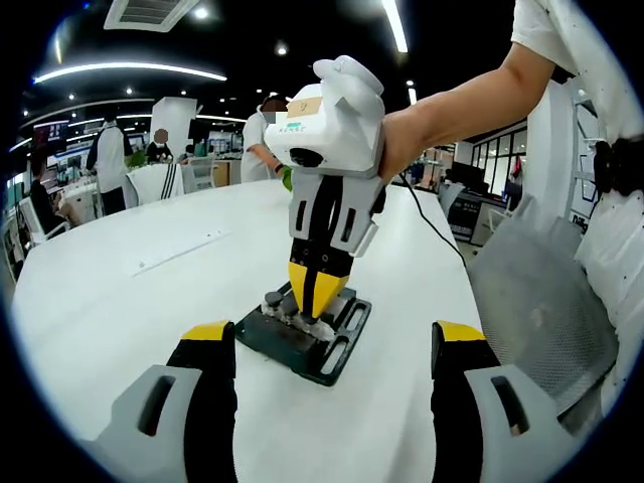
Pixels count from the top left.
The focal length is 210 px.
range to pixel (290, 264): 8 inches
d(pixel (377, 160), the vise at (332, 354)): 8 inches
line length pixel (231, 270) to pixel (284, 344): 9 inches
